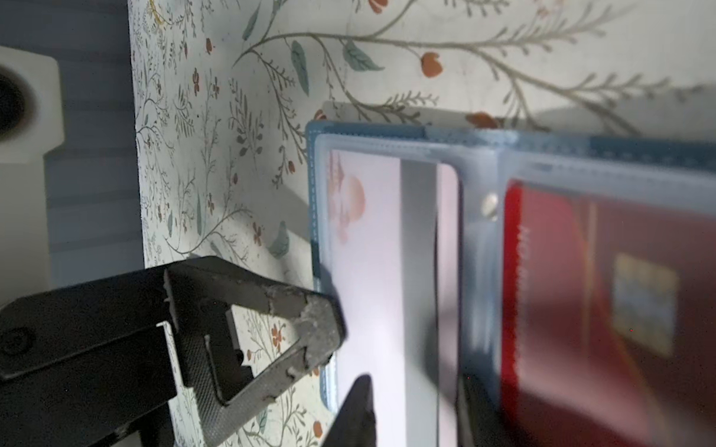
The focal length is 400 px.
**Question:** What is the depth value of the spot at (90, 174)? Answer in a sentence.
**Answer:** The depth is 57.0 cm.

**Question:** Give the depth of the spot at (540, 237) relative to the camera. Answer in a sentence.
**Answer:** The camera is 7.4 cm from the spot at (540, 237).

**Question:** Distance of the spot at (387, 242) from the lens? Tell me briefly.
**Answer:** Maybe 11.3 cm.

